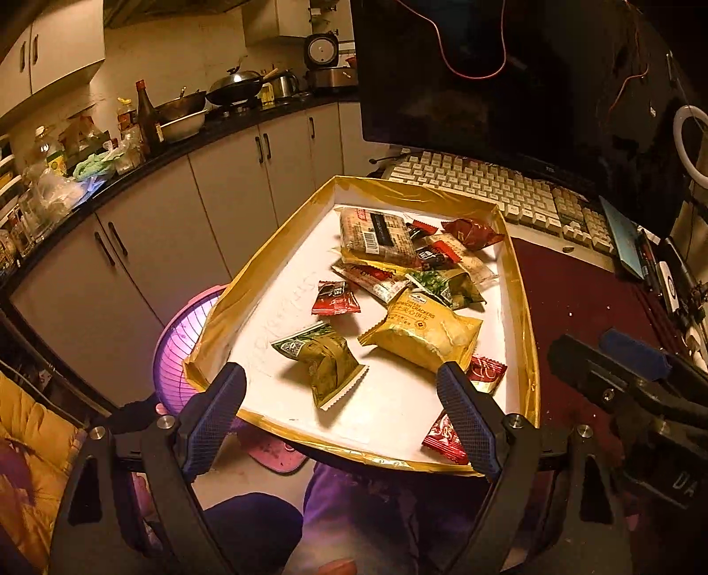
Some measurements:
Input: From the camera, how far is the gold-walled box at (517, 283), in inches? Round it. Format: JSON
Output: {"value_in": 8}
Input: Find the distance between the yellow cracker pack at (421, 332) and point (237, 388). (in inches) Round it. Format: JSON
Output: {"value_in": 5}
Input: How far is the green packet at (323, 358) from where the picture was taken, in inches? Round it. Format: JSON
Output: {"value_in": 6}
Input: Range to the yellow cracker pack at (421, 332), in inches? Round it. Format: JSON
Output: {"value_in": 7}
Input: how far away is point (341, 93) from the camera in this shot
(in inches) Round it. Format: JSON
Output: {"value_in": 57}
